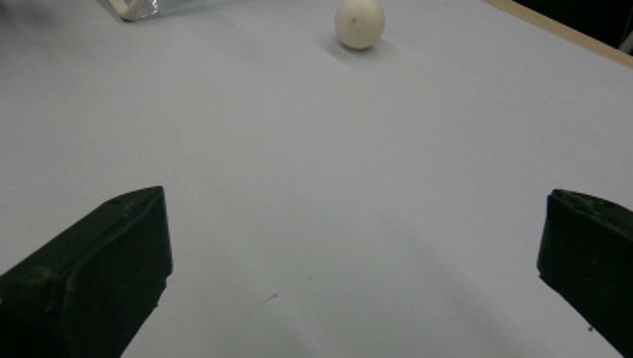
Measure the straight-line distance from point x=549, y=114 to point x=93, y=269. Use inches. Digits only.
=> 11.9
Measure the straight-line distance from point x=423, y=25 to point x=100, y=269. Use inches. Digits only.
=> 14.0
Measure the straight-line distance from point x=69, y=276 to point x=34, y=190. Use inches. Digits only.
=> 6.5
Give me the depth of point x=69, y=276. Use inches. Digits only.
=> 2.2
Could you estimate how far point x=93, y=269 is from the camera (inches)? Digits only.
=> 2.4
